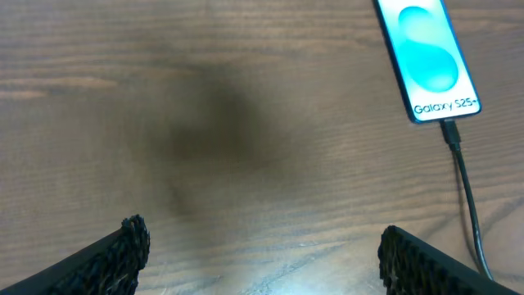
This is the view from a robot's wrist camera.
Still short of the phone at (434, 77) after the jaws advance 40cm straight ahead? No
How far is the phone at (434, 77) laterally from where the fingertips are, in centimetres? Right 17.3cm
